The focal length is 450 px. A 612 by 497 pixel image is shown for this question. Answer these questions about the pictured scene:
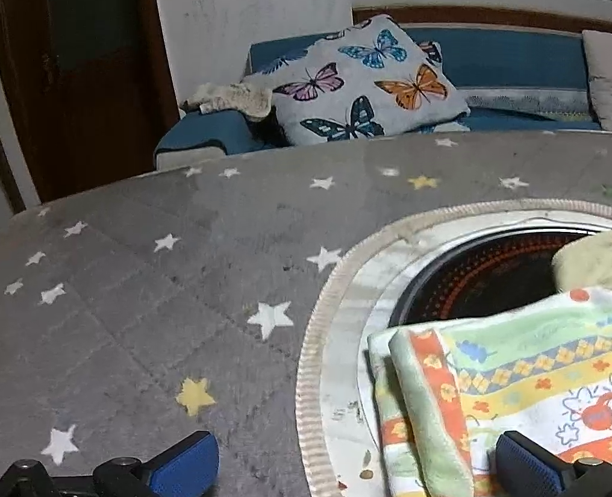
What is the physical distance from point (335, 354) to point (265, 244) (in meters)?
0.119

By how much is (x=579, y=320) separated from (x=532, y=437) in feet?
0.219

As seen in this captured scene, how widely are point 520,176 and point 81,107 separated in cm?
213.7

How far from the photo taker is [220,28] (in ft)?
5.505

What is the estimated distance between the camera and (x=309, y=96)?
4.433ft

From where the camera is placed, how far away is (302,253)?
286mm

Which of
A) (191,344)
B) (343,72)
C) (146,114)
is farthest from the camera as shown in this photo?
(146,114)

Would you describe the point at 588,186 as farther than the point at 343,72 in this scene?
No

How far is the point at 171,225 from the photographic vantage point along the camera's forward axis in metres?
0.357

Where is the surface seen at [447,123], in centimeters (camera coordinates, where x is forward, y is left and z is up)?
(138.8, -45.0, 42.5)

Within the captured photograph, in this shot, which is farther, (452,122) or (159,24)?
(159,24)

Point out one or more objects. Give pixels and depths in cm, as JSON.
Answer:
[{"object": "round heater well", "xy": [487, 272], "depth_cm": 24.6}, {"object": "desk", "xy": [114, 297], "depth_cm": 28.1}]

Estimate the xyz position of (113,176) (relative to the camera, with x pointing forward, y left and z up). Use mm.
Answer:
(2098, 967, 388)

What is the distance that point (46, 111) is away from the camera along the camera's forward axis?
191.2cm

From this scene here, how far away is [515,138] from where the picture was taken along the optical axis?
433 millimetres

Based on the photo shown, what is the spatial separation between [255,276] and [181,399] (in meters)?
0.097

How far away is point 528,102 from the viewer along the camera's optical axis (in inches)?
62.75

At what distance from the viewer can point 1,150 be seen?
1.855m
